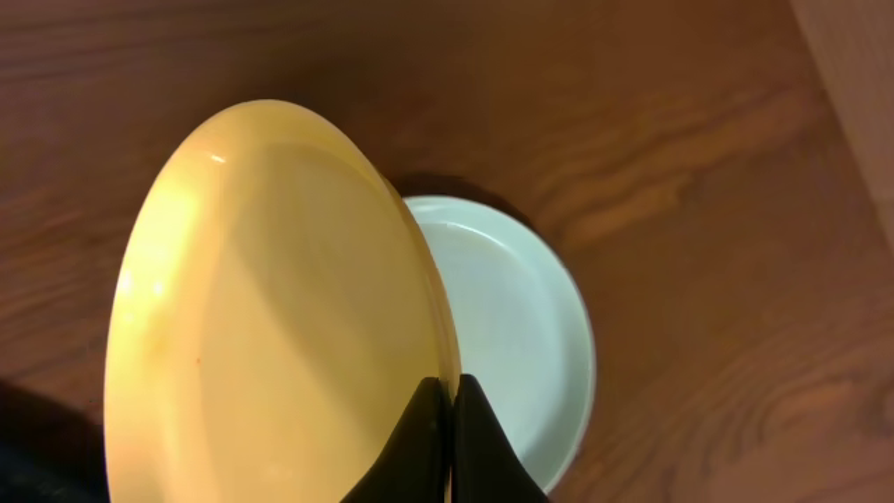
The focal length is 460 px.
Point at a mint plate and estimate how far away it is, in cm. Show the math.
Pixel: (524, 322)
Edge pixels: (477, 203), (568, 466)
Size in the image = √((568 − 477)² + (466 − 203)²) = 278 px
True size ≈ 16.1 cm
Depth = focal length × true size ÷ size in the image = 460 × 16.1 ÷ 278 = 26.6 cm
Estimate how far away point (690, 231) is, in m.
0.324
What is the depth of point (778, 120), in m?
0.358
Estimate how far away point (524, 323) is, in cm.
27.9
